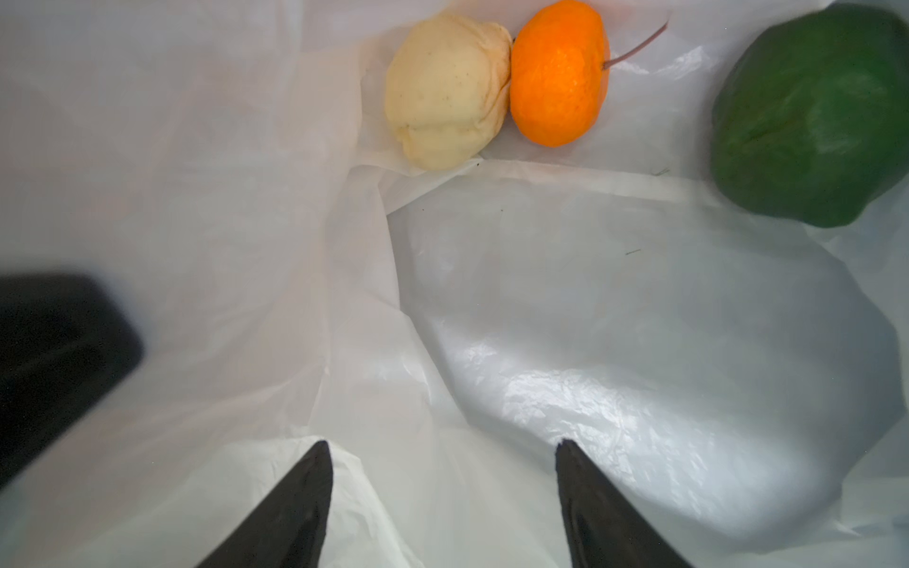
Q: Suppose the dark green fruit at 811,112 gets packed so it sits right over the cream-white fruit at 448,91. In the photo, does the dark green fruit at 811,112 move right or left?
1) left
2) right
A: 1) left
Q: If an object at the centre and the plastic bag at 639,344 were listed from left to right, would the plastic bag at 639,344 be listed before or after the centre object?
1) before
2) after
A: 2) after
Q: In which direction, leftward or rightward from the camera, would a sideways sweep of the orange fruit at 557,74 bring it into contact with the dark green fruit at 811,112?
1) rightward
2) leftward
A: 1) rightward
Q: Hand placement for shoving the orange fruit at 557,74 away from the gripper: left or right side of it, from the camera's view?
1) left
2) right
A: 1) left
